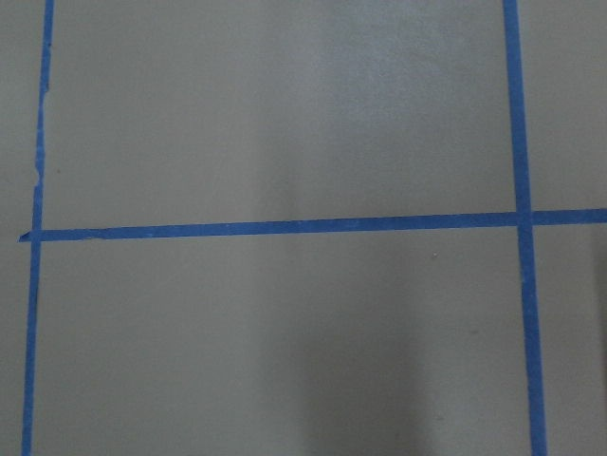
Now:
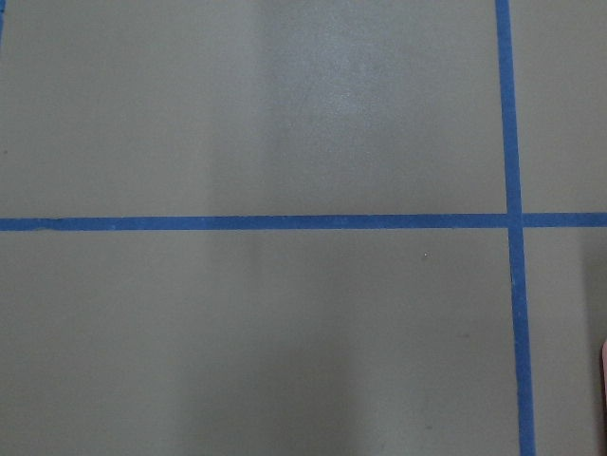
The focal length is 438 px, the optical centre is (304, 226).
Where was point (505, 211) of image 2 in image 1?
[514, 209]
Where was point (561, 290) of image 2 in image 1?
[572, 286]
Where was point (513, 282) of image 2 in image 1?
[523, 279]
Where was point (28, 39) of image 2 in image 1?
[73, 70]
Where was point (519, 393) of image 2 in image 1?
[529, 388]
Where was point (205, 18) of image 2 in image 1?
[223, 39]
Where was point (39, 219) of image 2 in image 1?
[89, 230]
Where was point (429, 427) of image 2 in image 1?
[440, 419]
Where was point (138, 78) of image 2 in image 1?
[167, 99]
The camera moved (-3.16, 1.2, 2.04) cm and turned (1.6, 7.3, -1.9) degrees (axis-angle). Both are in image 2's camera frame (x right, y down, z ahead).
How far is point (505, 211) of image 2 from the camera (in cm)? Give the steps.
Same point in image 1: (514, 209)
Lens distortion: small
Without the rotation = (514, 209) rotated by (-1.6, -7.3, 1.9) degrees = (449, 228)
Disparity in x = 449 − 505 = -56 px
Pixels from centre = 449 − 304 = 145 px
Depth = (focal length × move right − pixels from centre × move ahead) ÷ disparity = (438 × (-3.16) − 145 × 2.04) ÷ (-56) = (-1384.08 − 295.8) ÷ (-56) = -1679.88 ÷ (-56) = 30.0 cm
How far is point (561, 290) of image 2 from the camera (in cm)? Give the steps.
Same point in image 1: (572, 286)
Lens distortion: small
Without the rotation = (572, 286) rotated by (-1.6, -7.3, 1.9) degrees = (499, 302)
Disparity in x = 499 − 561 = -62 px
Pixels from centre = 499 − 304 = 195 px
Depth = (focal length × move right − pixels from centre × move ahead) ÷ disparity = (438 × (-3.16) − 195 × 2.04) ÷ (-62) = (-1384.08 − 397.8) ÷ (-62) = -1781.88 ÷ (-62) = 28.7 cm
